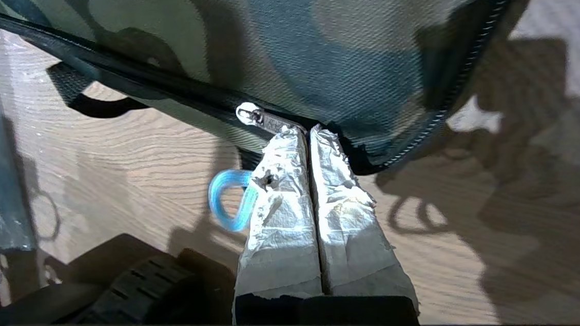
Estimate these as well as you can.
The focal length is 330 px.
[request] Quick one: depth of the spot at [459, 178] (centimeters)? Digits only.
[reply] 26.9
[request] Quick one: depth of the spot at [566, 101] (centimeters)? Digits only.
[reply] 23.0
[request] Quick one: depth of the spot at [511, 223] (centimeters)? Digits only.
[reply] 26.4
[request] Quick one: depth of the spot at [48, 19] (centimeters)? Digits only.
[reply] 17.5
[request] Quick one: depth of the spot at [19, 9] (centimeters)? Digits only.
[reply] 17.8
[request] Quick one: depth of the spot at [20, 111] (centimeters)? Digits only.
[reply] 47.1
